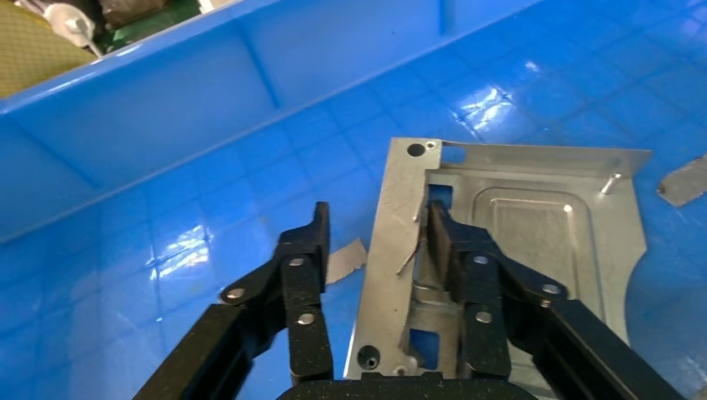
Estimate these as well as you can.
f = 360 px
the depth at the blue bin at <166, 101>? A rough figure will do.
Close to 0.25 m.

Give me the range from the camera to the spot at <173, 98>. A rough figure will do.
The camera is 0.25 m from the spot at <173, 98>.

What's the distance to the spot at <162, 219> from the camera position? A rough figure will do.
0.27 m, roughly.

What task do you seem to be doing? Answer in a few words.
Picking parts from a bin

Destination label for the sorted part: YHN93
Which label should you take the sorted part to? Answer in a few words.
Label YHN93

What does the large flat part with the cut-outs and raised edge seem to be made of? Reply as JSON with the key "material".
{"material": "metal"}

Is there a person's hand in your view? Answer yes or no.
No

